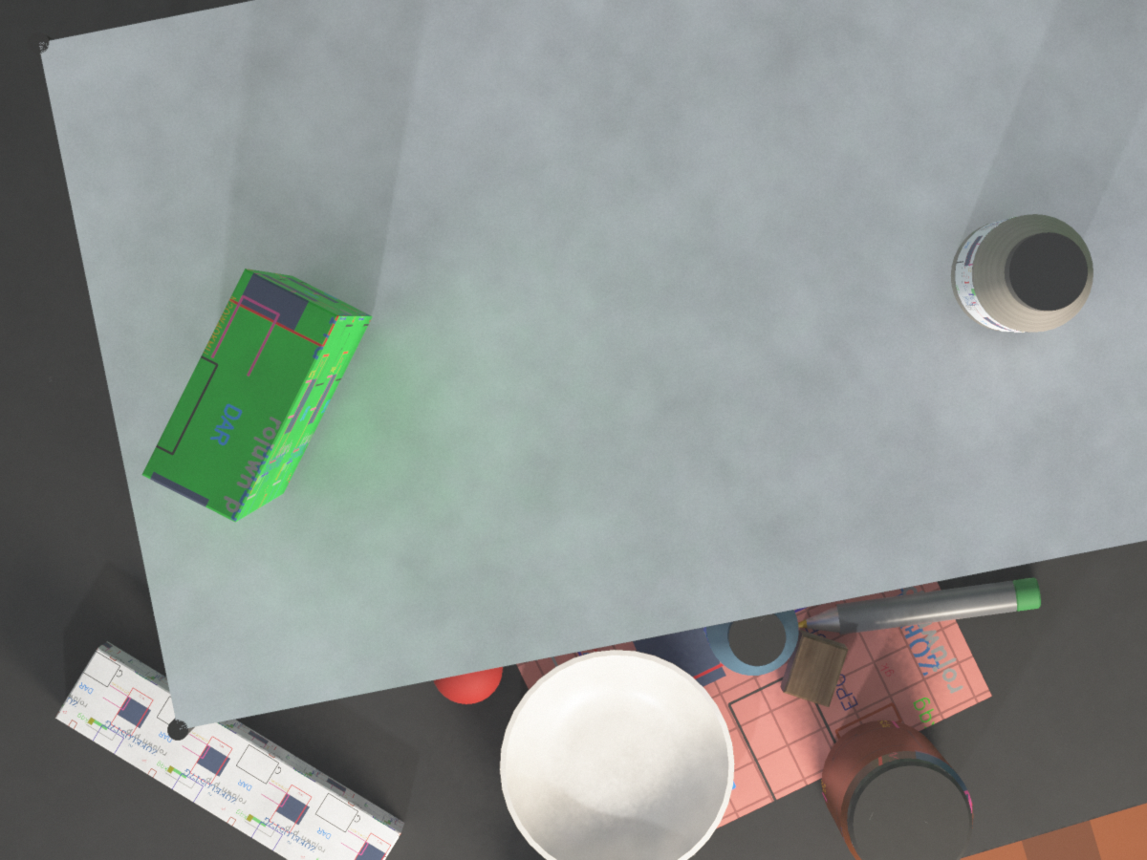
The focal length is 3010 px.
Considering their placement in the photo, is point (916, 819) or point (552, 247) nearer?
point (552, 247)

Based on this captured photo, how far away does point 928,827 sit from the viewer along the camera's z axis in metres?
1.55

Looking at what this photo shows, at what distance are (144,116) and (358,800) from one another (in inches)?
21.57

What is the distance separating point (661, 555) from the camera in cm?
126.2

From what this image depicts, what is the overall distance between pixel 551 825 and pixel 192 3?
50.2cm

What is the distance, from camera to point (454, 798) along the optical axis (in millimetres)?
1698

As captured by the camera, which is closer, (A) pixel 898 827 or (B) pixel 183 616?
(B) pixel 183 616

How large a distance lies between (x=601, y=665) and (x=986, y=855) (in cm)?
91.1

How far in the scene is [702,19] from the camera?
1.25 m

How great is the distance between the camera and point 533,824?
1676 mm

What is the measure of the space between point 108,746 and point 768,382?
0.56 meters

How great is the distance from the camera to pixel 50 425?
169.0 centimetres

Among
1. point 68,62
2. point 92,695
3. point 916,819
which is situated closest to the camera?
point 68,62

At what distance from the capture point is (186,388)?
1.08 metres

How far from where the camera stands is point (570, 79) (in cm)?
125.5

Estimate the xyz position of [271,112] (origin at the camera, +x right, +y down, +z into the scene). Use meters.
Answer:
(-0.126, -0.133, 1.256)

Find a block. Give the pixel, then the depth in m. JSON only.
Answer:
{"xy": [813, 668], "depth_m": 1.667}

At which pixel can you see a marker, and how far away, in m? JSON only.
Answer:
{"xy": [928, 607], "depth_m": 1.676}

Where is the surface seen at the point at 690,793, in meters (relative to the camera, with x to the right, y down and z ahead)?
(0.066, 0.204, 1.688)
